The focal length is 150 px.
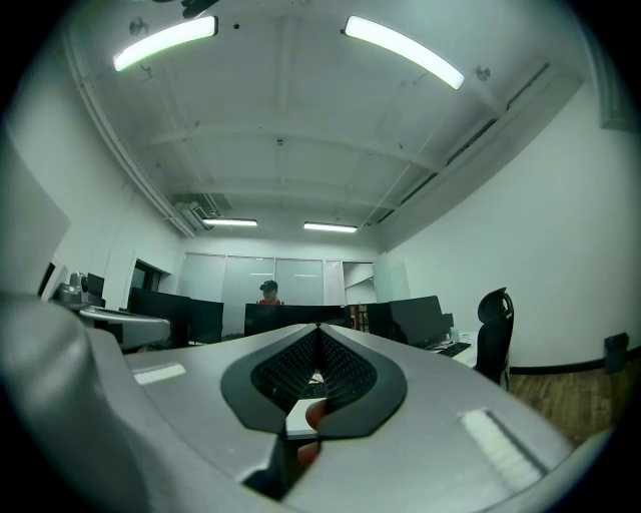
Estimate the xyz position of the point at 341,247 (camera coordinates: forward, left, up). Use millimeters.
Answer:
(3843, -479, 82)

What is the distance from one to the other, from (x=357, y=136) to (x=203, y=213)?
3309mm

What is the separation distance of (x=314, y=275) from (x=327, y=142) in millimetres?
2663

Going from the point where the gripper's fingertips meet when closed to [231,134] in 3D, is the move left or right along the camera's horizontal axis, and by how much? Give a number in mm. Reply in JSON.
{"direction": "left", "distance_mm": 1296}

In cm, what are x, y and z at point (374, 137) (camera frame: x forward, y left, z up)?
(190.2, -78.3, 172.2)

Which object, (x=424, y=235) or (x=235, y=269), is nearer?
(x=424, y=235)

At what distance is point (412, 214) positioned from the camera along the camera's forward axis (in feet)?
9.853

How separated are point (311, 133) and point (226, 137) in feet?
4.513

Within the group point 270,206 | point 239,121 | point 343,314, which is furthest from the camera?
point 270,206

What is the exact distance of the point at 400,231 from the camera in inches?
133.02

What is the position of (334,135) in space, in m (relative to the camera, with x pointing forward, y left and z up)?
(1.763, -0.158, 1.581)

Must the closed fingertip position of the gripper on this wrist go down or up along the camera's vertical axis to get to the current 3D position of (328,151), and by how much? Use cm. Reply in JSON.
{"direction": "up", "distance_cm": 171.5}

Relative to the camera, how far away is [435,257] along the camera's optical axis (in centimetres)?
233.9

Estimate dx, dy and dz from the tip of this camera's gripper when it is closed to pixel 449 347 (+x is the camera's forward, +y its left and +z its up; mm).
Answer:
(749, -1007, -706)

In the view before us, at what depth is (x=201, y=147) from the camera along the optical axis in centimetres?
183.9

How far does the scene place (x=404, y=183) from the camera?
112.69 inches

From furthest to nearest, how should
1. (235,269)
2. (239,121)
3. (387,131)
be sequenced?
(235,269)
(387,131)
(239,121)

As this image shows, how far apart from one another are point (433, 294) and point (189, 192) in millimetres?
5212

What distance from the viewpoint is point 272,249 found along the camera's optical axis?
3449mm

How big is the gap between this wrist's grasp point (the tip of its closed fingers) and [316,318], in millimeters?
835

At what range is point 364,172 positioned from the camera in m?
2.672

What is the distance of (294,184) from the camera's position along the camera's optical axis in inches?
115.58

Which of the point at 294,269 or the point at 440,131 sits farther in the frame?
the point at 294,269

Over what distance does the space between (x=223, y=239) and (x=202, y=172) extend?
1599 mm

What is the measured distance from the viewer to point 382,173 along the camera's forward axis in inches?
104.95

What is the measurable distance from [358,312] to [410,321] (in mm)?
4707
